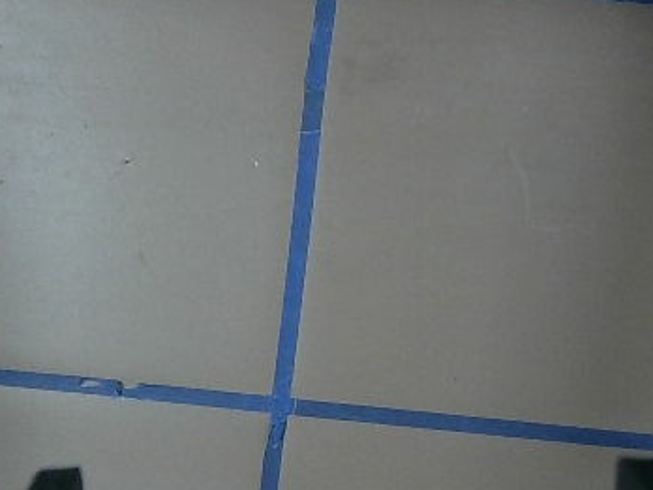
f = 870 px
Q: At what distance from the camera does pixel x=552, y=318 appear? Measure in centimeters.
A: 48.1 centimeters
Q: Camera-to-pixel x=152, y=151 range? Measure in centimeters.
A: 44.6 centimeters
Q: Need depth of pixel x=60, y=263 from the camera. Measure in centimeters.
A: 46.5 centimeters
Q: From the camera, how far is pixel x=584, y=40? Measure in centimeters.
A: 43.3 centimeters
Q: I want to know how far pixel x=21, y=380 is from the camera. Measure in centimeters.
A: 48.7 centimeters
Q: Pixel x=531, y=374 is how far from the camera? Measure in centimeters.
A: 49.1 centimeters
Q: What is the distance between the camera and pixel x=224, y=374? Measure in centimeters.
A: 48.8 centimeters
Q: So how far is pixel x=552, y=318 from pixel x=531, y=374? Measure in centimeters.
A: 3.4 centimeters
